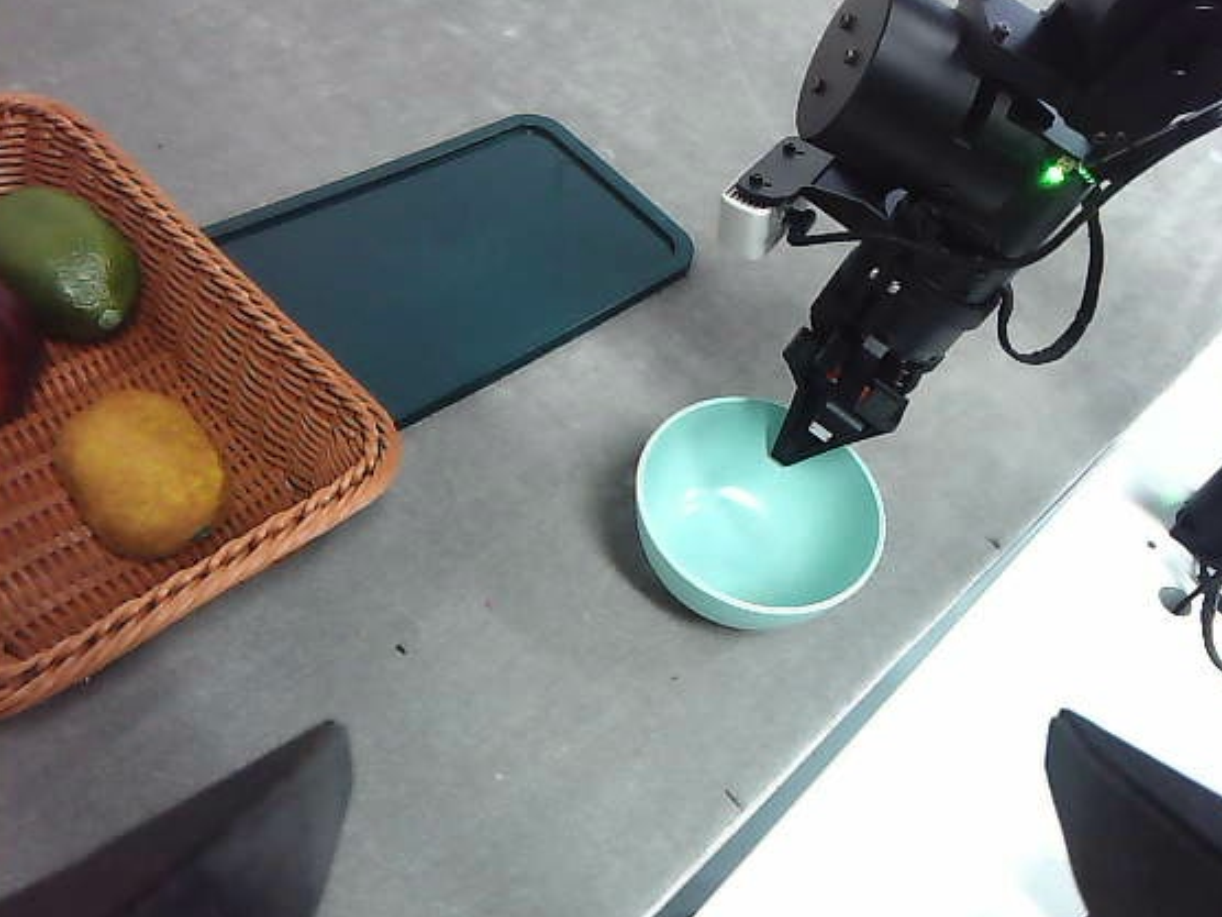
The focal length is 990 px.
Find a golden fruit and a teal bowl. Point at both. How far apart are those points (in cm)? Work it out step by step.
Golden fruit: at (143, 471), depth: about 39.3 cm
Teal bowl: at (757, 513), depth: about 51.3 cm
Difference across the image: about 24.7 cm
Depth difference = 51.3 - 39.3 = 12.0 cm
Distance = sqrt(difference across the image^2 + depth difference^2) = sqrt(24.7^2 + 12.0^2) = 27.5 cm
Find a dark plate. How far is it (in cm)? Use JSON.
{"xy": [447, 247], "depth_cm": 57.6}
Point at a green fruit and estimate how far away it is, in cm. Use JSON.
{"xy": [64, 262], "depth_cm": 43.7}
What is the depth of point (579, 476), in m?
0.510
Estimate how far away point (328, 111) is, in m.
0.625
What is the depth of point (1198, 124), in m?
0.341
